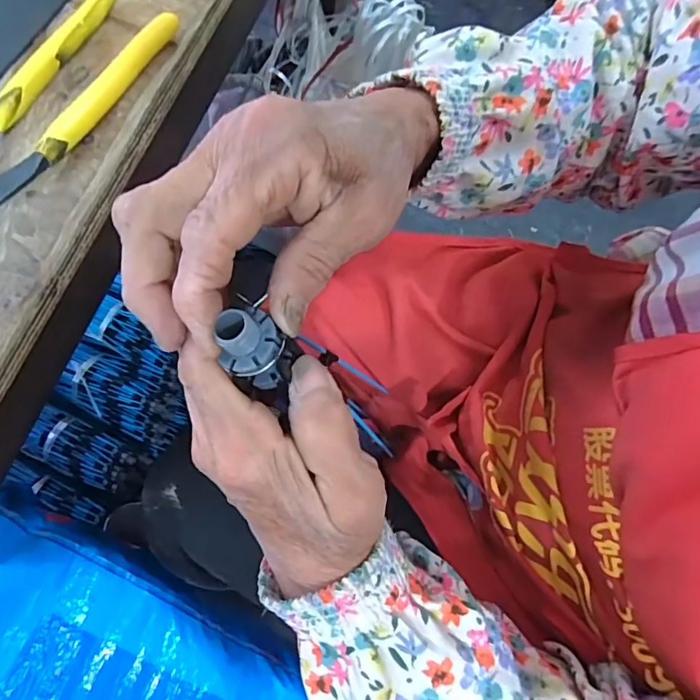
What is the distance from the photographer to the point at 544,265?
1.339 feet

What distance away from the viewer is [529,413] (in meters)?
0.330

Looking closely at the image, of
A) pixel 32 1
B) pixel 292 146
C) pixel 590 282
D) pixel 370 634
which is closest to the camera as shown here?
pixel 292 146

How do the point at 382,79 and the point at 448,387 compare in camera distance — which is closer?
the point at 382,79

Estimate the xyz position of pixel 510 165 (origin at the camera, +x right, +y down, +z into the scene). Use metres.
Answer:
(0.080, -0.094, 0.261)

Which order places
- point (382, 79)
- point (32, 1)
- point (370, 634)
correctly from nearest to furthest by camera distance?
1. point (370, 634)
2. point (382, 79)
3. point (32, 1)

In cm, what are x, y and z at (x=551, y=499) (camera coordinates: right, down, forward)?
(11.7, 8.9, 30.4)

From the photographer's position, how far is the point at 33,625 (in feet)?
1.662

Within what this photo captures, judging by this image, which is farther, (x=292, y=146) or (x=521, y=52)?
(x=521, y=52)

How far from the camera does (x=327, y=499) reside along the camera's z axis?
6.77 inches

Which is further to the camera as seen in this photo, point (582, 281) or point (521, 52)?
point (582, 281)

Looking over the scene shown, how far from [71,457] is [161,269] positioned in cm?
75.8

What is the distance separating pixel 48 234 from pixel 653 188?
34.7cm

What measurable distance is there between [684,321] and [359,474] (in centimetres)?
20.1

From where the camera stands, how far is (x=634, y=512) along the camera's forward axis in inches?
10.10

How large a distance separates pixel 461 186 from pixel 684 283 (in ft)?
0.403

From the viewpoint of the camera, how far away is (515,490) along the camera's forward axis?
1.080 feet

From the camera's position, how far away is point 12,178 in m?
0.235

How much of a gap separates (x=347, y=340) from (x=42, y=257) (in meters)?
0.208

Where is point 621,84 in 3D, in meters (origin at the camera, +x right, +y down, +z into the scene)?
(0.138, -0.137, 0.270)

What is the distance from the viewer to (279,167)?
6.16 inches

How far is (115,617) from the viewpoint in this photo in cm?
55.5

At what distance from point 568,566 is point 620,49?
28.6 cm
